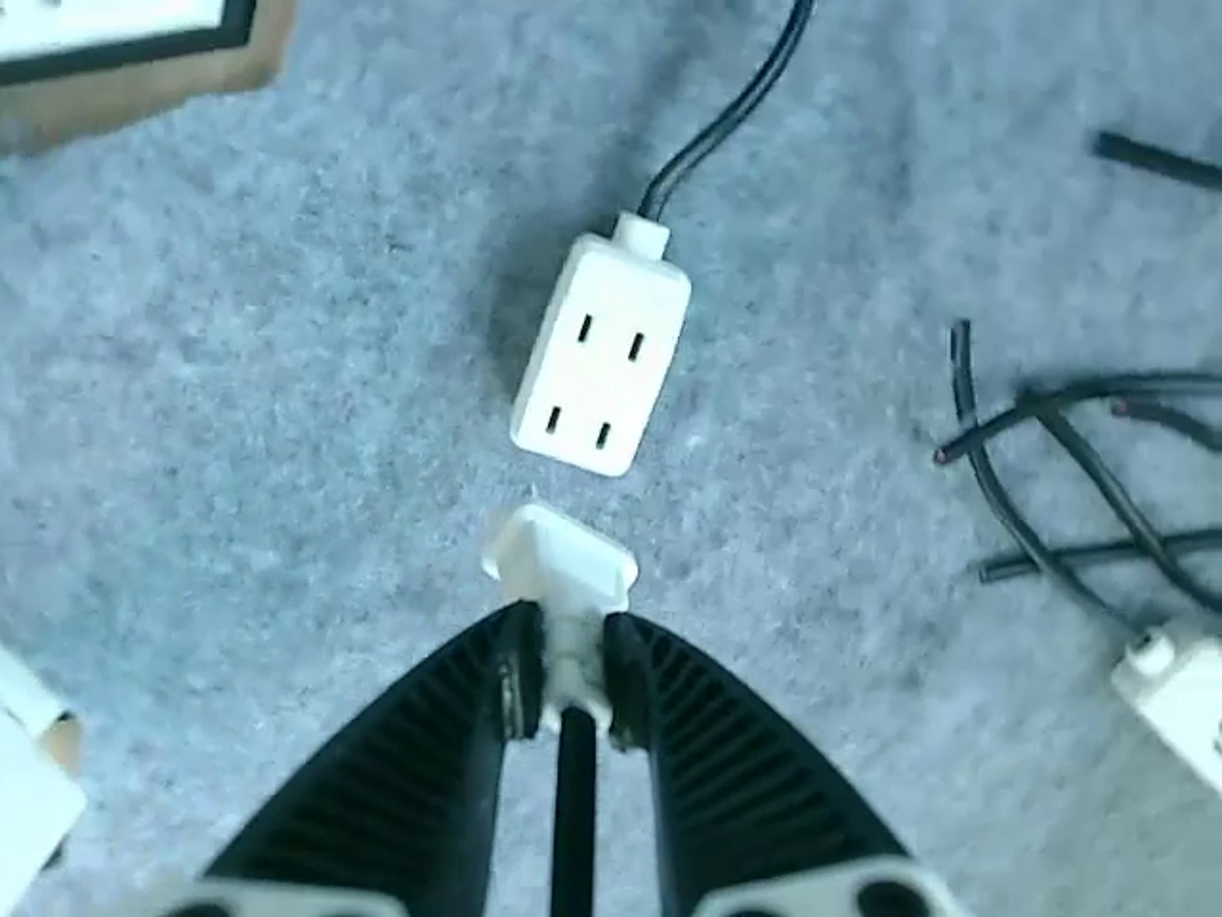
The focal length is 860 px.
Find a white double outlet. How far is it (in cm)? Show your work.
Pixel: (598, 360)
Opposite edges: (565, 462), (648, 220)
Size in the image = sqrt((648 - 565)^2 + (462 - 220)^2) = 256 px
True size ≈ 5.7 cm
Depth = focal length * true size / size in the image = 860 * 5.7 / 256 = 19.1 cm
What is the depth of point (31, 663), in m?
0.225
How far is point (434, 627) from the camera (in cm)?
23.2
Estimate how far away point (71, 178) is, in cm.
18.3
